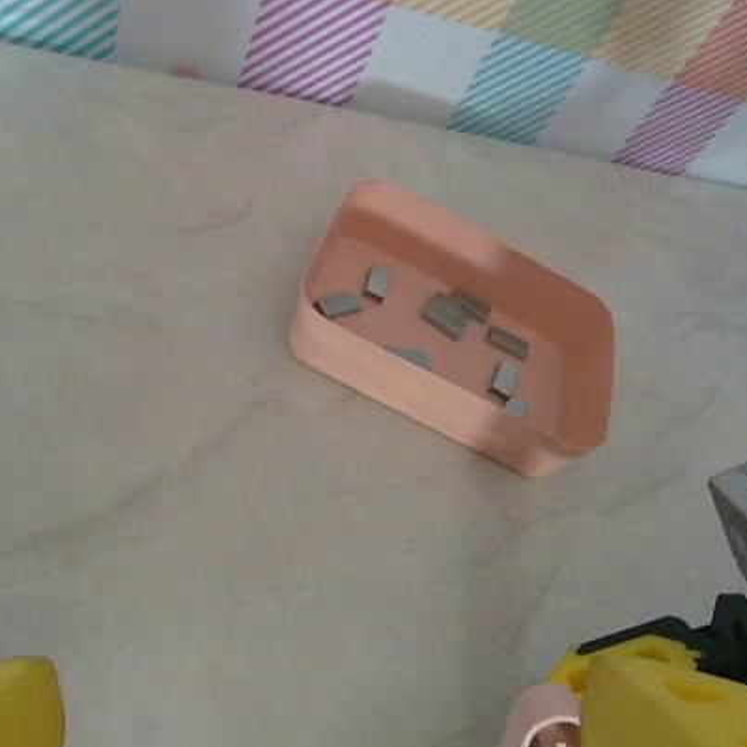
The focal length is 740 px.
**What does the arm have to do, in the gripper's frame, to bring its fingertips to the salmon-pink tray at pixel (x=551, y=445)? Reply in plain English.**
Shift 12 cm right, 10 cm down and 26 cm forward.

